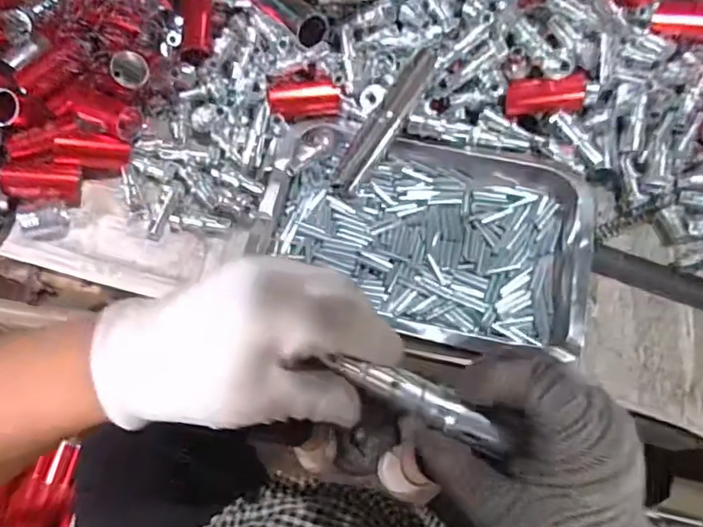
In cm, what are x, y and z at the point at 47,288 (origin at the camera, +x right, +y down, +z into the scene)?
(-25.9, 2.1, 43.9)

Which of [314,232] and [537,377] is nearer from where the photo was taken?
[537,377]

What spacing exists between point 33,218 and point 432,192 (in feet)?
1.097

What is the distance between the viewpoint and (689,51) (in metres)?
0.479

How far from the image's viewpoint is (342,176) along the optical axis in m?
0.440

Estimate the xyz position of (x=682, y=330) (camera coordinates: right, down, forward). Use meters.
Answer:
(0.253, 0.051, 0.432)

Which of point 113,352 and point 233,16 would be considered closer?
point 113,352

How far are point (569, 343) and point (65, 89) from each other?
459 millimetres

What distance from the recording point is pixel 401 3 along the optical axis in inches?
17.47

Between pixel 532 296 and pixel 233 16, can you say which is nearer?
pixel 532 296

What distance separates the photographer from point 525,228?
18.03 inches

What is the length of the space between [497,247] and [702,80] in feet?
0.731

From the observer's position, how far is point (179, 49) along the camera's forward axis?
48.7 centimetres

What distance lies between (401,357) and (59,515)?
0.755 meters

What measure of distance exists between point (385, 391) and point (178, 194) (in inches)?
10.88

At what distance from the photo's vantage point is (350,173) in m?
0.440

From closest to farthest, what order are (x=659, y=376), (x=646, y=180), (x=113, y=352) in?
(x=113, y=352), (x=659, y=376), (x=646, y=180)

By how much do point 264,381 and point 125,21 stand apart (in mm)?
393

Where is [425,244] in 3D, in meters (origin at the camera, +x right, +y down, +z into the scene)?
(0.060, -0.016, 0.444)

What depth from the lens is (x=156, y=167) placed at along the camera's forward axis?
0.461 meters

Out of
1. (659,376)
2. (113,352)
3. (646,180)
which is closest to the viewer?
(113,352)

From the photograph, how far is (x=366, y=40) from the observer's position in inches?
18.00

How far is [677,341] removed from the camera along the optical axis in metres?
0.428
